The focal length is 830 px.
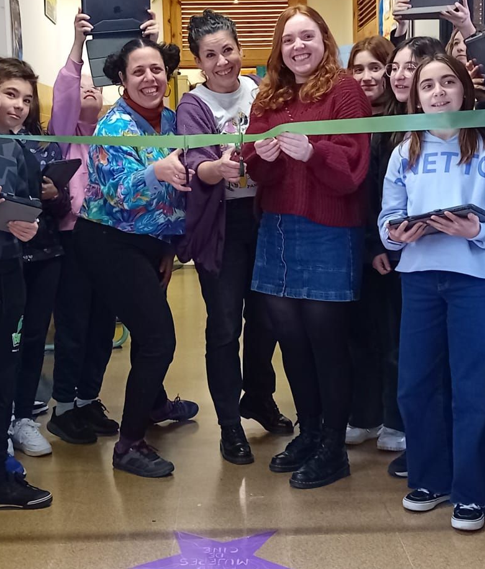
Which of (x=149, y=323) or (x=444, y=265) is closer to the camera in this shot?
(x=444, y=265)

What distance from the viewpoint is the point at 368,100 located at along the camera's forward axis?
98.0 inches

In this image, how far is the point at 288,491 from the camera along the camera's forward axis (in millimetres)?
2615

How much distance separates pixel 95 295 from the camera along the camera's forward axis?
3.19 m

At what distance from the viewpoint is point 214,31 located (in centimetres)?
257

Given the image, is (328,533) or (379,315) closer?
(328,533)

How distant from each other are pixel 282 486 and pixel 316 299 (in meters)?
0.63

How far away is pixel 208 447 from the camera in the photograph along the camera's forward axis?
3.06 meters

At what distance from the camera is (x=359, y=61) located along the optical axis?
2858 mm

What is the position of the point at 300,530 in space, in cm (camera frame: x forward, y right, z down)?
(236, 16, 69)

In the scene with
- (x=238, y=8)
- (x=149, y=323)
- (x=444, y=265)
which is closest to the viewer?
(x=444, y=265)

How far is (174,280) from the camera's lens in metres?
7.25

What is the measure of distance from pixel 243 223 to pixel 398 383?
72 centimetres

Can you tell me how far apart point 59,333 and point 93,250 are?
669 millimetres

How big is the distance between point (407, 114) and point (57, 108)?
4.31ft

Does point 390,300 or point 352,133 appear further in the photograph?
point 390,300

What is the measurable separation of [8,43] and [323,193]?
318 centimetres

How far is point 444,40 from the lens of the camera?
4501mm

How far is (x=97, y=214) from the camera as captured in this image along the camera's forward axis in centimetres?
265

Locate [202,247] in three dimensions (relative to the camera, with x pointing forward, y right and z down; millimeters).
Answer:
(2572, -125, -116)

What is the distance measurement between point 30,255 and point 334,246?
3.63 ft

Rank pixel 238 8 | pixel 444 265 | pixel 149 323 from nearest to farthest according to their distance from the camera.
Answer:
pixel 444 265 → pixel 149 323 → pixel 238 8

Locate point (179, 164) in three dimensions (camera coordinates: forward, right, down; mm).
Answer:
(2437, -185, -357)
